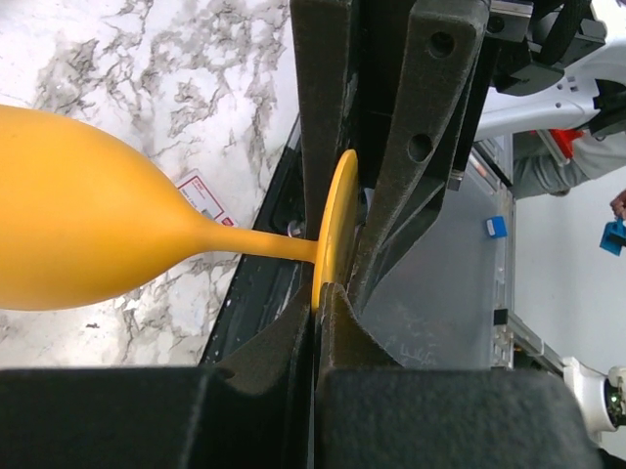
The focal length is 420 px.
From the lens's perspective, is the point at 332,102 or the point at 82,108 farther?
the point at 82,108

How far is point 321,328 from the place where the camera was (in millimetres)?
104

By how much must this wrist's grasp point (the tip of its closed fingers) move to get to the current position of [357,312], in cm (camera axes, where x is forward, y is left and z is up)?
(1.5, -1.5, -1.0)

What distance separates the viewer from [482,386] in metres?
0.032

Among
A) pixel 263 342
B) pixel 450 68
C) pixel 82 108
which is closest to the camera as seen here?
pixel 263 342

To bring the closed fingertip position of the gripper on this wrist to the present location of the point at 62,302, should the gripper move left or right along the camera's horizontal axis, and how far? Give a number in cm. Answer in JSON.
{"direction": "left", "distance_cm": 8.5}

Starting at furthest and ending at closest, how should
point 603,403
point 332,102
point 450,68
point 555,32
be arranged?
point 603,403
point 555,32
point 332,102
point 450,68

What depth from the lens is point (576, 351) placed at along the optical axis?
1983 mm

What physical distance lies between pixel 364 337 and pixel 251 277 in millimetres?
351

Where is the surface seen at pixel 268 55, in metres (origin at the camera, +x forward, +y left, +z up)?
(0.531, 0.054, 0.222)

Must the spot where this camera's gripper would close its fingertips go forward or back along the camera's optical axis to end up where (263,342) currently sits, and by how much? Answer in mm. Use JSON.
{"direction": "back", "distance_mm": 57}

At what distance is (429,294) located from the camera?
2.105 feet

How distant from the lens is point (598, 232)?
218.5cm

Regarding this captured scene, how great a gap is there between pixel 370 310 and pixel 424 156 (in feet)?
1.370

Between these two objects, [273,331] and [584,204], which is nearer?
[273,331]

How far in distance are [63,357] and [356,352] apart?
30.2cm

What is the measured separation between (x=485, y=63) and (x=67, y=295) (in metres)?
0.167

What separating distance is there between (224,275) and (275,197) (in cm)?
11.2

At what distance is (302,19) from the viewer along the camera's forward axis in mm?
137

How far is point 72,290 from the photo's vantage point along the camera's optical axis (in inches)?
5.53

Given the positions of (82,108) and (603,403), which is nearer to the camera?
(82,108)

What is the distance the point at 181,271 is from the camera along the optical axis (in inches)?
15.28

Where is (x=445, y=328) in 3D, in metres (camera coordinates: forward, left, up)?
(0.651, -0.208, -0.148)

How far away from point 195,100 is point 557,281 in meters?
2.320

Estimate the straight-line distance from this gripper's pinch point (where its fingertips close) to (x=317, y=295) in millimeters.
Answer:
20

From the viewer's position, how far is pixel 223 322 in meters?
0.403

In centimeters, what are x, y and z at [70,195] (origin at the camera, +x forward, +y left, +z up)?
(13.3, 7.3, 1.2)
